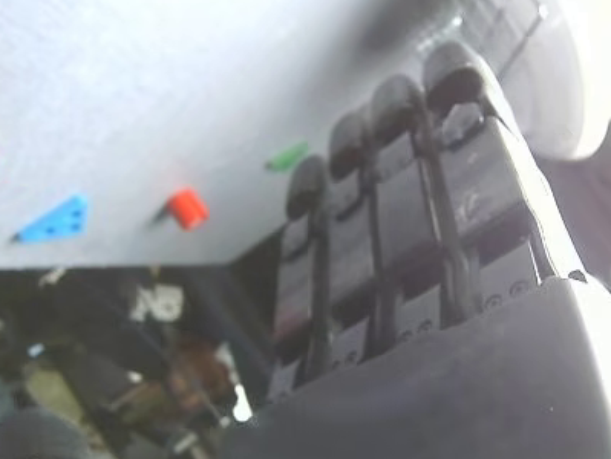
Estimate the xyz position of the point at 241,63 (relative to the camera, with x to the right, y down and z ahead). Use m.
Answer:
(-0.043, -0.111, 0.357)

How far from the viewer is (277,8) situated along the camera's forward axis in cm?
32.8

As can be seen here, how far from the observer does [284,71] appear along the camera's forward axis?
407mm

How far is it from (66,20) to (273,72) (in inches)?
7.19

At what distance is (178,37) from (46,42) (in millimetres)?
75

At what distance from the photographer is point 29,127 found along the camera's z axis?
28.4cm

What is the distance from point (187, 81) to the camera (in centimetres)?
33.8

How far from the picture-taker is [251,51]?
35.3cm

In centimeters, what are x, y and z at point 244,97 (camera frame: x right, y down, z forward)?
(-4.6, -10.1, 40.5)

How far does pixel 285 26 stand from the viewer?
1.152 ft

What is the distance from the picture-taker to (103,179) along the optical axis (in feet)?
1.26

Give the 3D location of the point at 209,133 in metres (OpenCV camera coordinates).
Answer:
(-0.077, -0.076, 0.422)

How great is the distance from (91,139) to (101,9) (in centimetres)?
10.4

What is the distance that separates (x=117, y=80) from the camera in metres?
0.29

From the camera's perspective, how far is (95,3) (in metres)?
0.24

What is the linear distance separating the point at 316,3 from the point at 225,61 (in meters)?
0.07

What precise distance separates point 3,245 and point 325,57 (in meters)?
0.28
